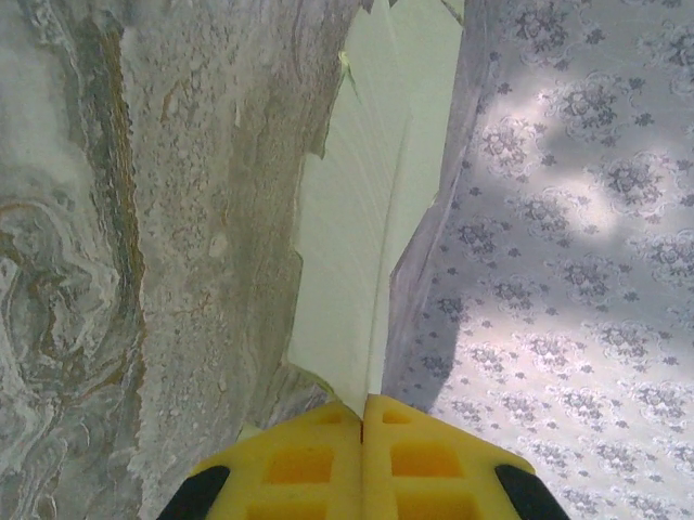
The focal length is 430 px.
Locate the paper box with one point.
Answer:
[358, 238]

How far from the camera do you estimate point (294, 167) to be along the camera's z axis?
0.20 meters

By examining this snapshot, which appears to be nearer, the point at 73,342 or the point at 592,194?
the point at 73,342

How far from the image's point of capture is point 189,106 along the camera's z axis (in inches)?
5.53

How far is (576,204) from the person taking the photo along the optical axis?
446 mm

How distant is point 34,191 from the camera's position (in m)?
0.11

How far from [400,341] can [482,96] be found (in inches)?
11.56

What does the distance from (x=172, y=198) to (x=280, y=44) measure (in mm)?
73

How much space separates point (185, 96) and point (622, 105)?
0.40 metres

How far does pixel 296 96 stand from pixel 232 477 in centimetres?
16.2

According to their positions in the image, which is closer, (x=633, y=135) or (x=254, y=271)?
(x=254, y=271)

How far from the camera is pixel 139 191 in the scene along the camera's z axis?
0.448 feet

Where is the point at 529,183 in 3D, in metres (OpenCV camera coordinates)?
(0.193, -0.084, 0.461)

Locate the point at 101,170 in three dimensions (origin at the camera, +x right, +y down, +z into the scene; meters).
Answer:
(-0.073, -0.026, 0.123)

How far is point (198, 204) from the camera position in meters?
0.16

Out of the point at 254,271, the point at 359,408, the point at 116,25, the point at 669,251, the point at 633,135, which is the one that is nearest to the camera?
the point at 359,408

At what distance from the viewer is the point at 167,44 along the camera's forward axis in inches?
4.96

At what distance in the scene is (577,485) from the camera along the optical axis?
0.61m
